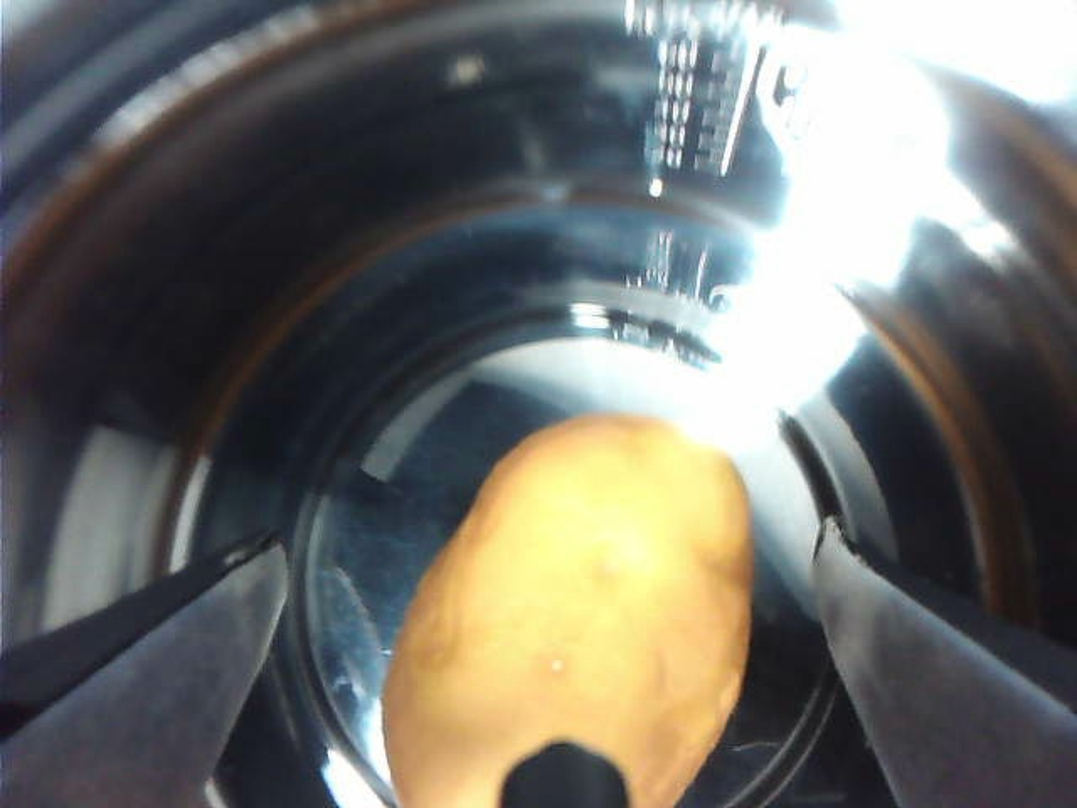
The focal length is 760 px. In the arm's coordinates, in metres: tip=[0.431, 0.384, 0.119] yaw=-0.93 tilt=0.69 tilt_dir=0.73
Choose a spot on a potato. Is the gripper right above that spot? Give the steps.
Potato: pixel (581, 615)
Going straight down, the gripper lands at: (551, 548)
Offset right in the picture ≈ 0.005 m
Offset up in the picture ≈ -0.012 m
Picture right, in the arm's axes = (cos(yaw), sin(yaw)) = (cos(-0.93), sin(-0.93)) = (0.598, -0.802)
Picture up, in the arm's axes = (-sin(yaw), cos(yaw)) = (0.802, 0.598)
Move = offset right × picture right + offset up × picture up = 0.005 × (0.598, -0.802) + (-0.012) × (0.802, 0.598) = (-0.007, -0.011) m
Goal = tip + move = (0.431, 0.384) + (-0.007, -0.011) = (0.424, 0.373) m
Length of the move = √((-0.007)² + (-0.011)²) = 0.013 m
Lined up (within 0.02 m)? 0.013 < 0.02, so yes
